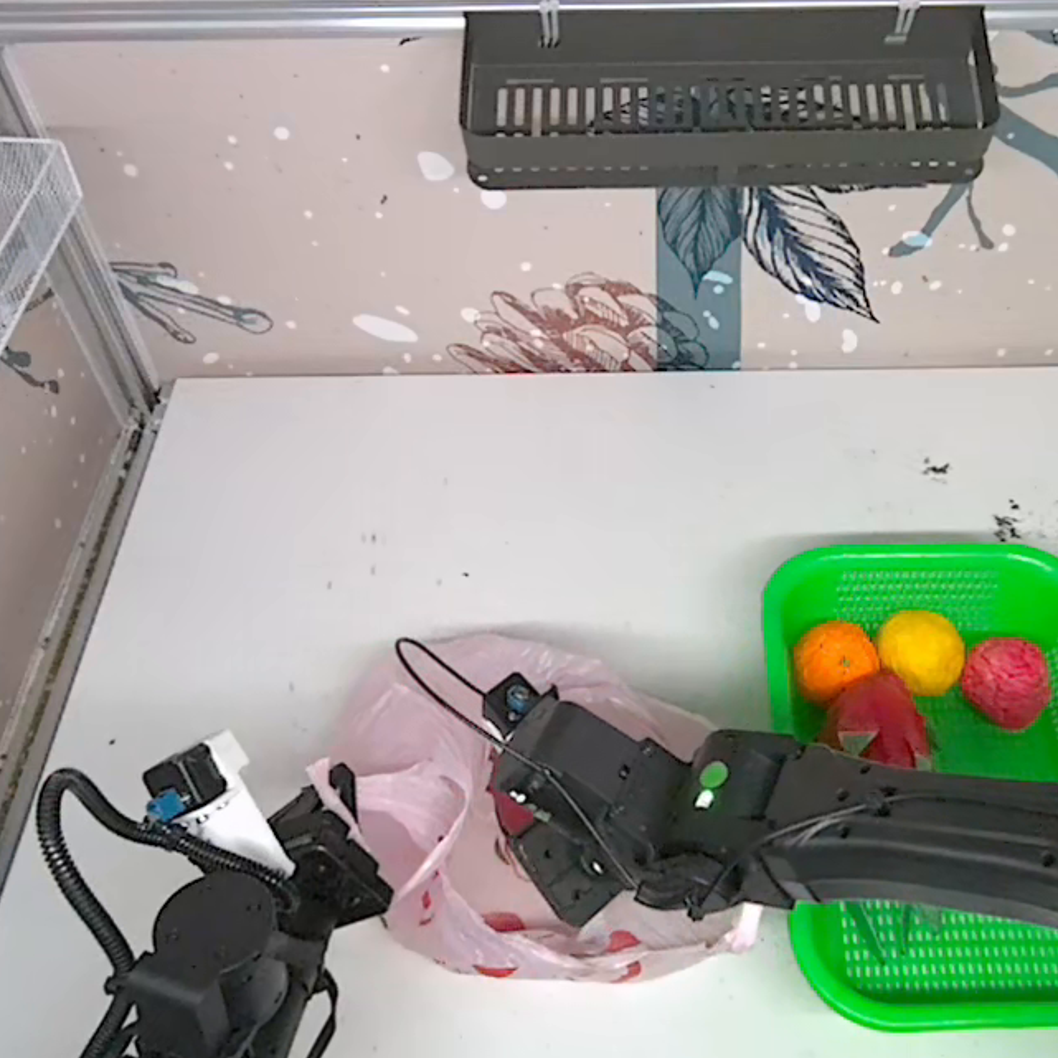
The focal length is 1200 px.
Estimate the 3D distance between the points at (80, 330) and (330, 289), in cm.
25.2
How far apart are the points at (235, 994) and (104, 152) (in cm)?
80.9
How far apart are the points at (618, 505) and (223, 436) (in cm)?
43.1
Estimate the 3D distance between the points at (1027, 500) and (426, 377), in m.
0.629
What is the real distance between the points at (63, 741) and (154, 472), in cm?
29.9
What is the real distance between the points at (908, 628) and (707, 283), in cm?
43.8
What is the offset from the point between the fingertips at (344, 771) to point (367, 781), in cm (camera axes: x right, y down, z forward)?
1.4, 0.8, 0.5
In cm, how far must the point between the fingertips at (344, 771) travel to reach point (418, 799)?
5.2
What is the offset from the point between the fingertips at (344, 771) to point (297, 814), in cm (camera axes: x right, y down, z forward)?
-0.8, 0.7, -7.7
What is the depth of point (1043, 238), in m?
1.180
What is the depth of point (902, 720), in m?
0.906
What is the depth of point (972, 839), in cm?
52.0
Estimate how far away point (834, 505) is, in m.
1.156
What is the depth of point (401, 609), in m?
1.051
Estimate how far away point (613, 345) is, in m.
1.273
